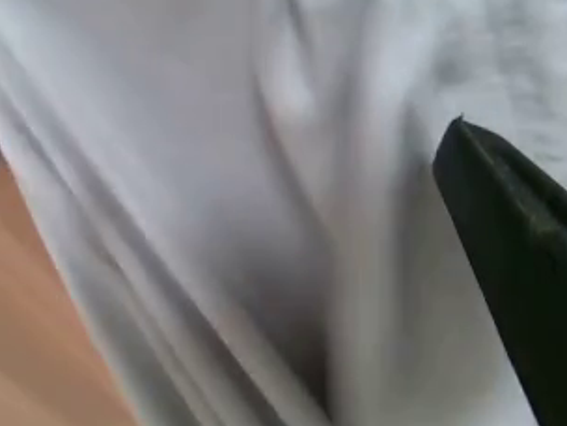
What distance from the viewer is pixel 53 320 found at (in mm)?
938

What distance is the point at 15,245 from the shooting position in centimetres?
83.7

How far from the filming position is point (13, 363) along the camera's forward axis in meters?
0.932

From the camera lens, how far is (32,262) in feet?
2.842

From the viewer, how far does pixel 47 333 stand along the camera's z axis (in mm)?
943

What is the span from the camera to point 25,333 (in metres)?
0.920

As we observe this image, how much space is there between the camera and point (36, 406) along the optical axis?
99.7cm
